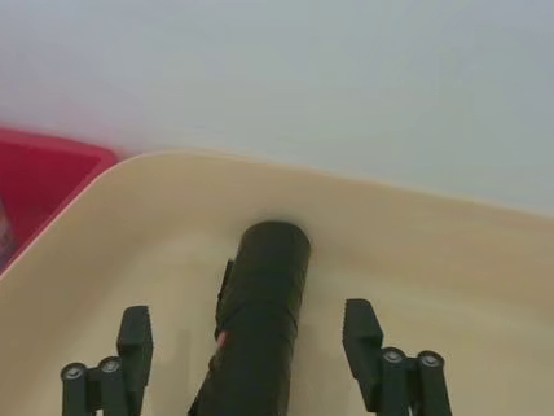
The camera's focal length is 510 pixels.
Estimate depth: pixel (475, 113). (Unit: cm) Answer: It's about 26.2 cm away.
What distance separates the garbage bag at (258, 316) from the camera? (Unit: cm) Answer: About 26.4 cm from the camera.
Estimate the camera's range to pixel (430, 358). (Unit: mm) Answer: About 152 mm.
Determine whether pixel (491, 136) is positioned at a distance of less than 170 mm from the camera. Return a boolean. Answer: False
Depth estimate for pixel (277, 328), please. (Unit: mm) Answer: Depth: 263 mm.
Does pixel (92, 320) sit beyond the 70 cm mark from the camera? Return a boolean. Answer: False
